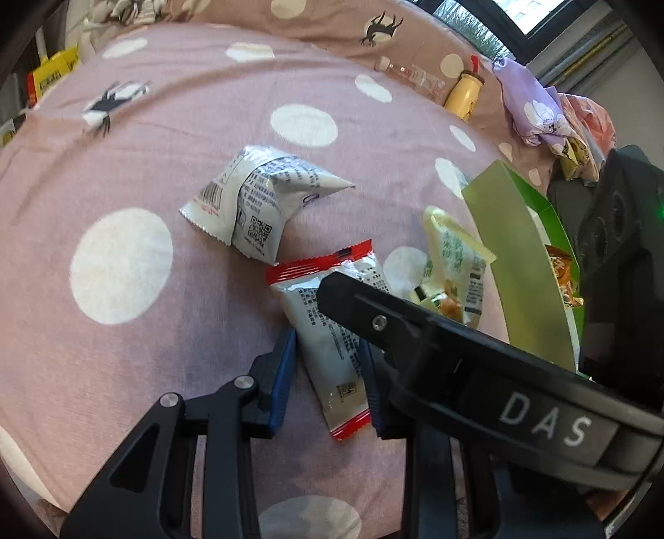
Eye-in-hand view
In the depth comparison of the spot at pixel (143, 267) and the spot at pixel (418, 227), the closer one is the spot at pixel (143, 267).
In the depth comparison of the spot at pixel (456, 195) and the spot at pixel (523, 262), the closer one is the spot at pixel (523, 262).
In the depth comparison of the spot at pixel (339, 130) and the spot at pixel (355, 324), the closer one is the spot at pixel (355, 324).
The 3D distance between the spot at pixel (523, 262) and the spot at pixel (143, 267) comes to 31 cm.
